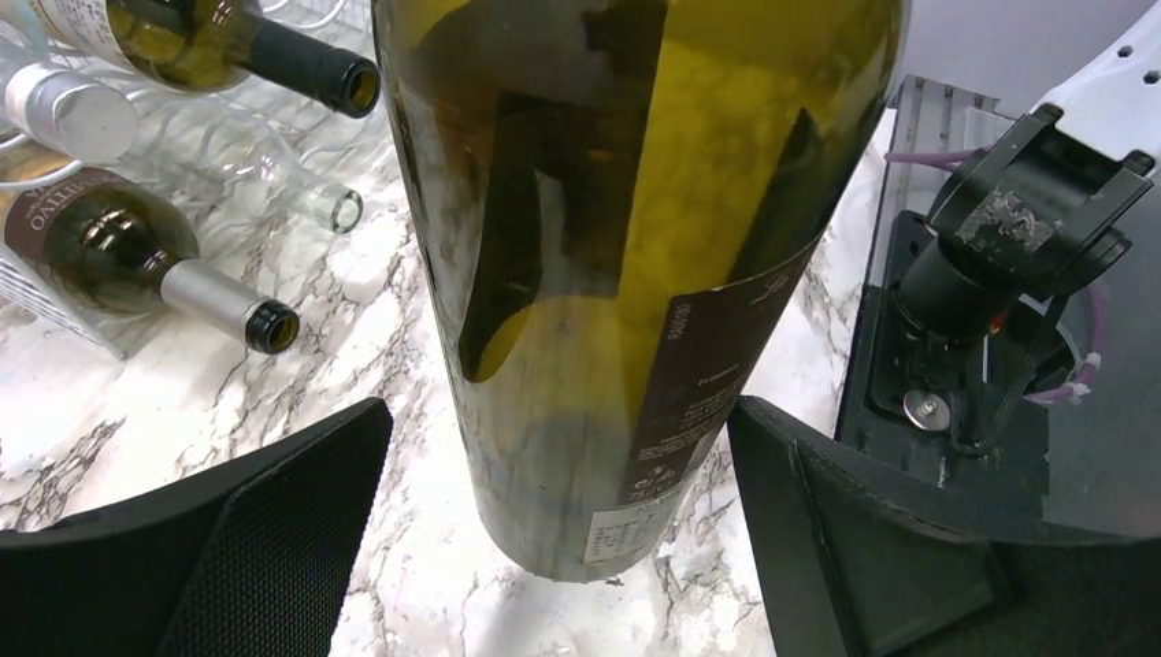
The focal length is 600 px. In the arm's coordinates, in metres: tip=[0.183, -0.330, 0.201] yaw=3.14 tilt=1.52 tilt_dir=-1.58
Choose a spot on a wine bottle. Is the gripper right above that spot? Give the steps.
Wine bottle: pixel (66, 108)
Going straight down, the gripper lands at: (541, 597)
Offset right in the picture ≈ -0.194 m
Offset up in the picture ≈ 0.137 m
Picture right, in the arm's axes = (cos(yaw), sin(yaw)) = (cos(3.14), sin(3.14)) = (-1.000, 0.002)
Picture up, in the arm's axes = (-sin(yaw), cos(yaw)) = (-0.002, -1.000)
Move = offset right * picture right + offset up * picture up = -0.194 * (-1.000, 0.002) + 0.137 * (-0.002, -1.000) = (0.194, -0.137) m
New position = tip + move = (0.183, -0.330) + (0.194, -0.137) = (0.377, -0.467) m
Length of the move = sqrt(0.194^2 + (-0.137)^2) = 0.237 m
Lined up (within 0.02 m)? 0.237 >= 0.02, so no
